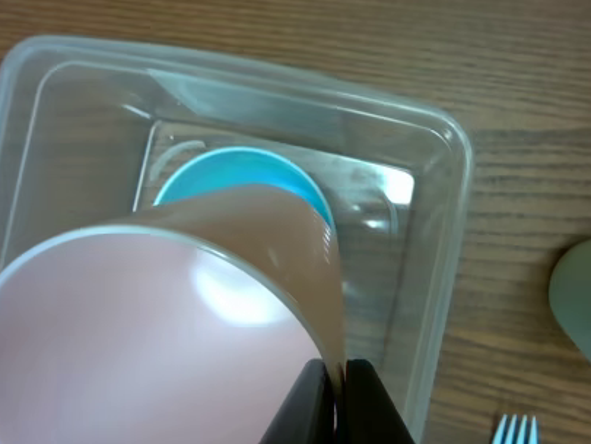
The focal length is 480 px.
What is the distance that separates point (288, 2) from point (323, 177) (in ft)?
0.34

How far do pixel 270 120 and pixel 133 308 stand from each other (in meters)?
0.13

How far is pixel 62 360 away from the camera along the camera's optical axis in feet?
0.38

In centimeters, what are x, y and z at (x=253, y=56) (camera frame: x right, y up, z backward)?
(-2.4, 9.6, -27.5)

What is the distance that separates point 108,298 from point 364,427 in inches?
3.42

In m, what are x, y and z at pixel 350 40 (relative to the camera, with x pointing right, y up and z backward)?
(0.032, 0.103, -0.264)

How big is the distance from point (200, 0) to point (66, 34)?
0.284 ft

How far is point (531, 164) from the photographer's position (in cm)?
24.6

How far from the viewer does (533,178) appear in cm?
24.6

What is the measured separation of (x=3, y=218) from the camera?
0.20 meters

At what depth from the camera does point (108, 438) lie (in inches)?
4.74

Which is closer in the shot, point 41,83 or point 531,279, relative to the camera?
point 41,83

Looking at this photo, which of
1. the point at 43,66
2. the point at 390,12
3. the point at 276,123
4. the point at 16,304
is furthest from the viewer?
the point at 390,12

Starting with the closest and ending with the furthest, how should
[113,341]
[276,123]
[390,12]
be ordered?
[113,341], [276,123], [390,12]

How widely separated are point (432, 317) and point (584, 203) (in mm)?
139

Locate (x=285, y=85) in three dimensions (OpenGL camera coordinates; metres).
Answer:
(-0.003, 0.050, -0.172)

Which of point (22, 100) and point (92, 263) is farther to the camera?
point (22, 100)

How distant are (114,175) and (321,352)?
21.1cm

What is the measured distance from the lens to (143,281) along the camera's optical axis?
5.53 inches

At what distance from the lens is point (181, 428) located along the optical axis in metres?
0.13

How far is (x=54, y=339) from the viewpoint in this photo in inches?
4.50

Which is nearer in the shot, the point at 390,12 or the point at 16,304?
the point at 16,304

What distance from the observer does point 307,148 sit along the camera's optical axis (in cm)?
26.7
